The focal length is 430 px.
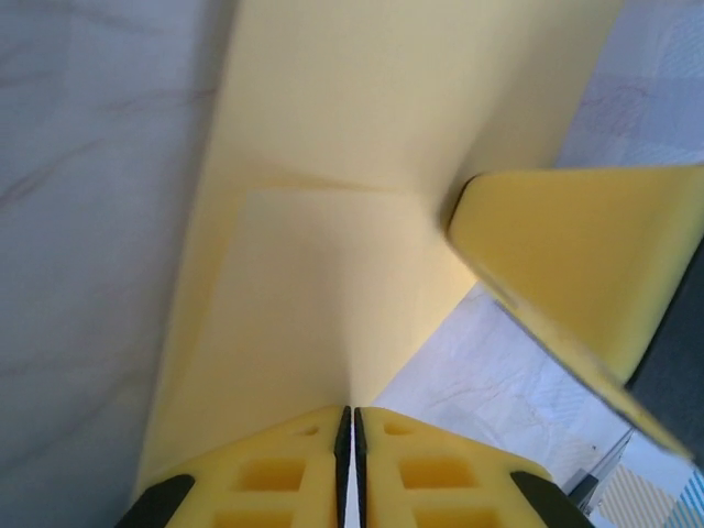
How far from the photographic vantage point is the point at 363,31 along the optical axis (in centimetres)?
6.0

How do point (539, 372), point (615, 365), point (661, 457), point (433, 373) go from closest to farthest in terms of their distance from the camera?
point (615, 365) → point (433, 373) → point (539, 372) → point (661, 457)

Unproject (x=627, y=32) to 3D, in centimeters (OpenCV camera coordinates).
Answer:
(7.6, -6.3, 11.6)

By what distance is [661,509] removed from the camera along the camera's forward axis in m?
0.585

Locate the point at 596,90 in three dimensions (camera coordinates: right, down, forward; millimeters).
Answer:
(69, -48, 117)

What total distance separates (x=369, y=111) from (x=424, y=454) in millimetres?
55

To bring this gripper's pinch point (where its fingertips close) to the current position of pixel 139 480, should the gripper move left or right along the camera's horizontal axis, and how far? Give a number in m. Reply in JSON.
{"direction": "left", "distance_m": 0.031}

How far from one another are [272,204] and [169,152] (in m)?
0.016

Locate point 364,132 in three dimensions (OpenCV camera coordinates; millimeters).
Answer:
(3, -21, 68)

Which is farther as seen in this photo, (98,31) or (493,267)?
(493,267)

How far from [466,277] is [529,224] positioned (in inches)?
1.46

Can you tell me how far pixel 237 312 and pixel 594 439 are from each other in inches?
16.29

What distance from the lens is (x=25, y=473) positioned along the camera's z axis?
52 millimetres

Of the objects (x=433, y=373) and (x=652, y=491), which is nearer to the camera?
(x=433, y=373)

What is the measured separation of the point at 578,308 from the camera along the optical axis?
0.215 feet

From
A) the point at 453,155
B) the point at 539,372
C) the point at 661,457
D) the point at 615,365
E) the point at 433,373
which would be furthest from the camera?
the point at 661,457

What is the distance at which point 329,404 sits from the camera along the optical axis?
89mm

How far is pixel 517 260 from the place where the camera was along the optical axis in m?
0.072

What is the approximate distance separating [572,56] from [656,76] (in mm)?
66

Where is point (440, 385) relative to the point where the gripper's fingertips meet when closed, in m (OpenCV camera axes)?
(0.026, -0.002, 0.028)

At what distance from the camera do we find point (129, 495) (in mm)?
63

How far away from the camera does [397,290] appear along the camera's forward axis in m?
0.090

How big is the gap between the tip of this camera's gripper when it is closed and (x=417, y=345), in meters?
0.025

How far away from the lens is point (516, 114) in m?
0.095

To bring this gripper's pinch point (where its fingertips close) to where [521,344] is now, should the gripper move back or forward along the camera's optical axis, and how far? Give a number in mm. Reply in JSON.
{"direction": "forward", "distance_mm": 60}

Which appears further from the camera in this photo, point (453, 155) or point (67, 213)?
point (453, 155)
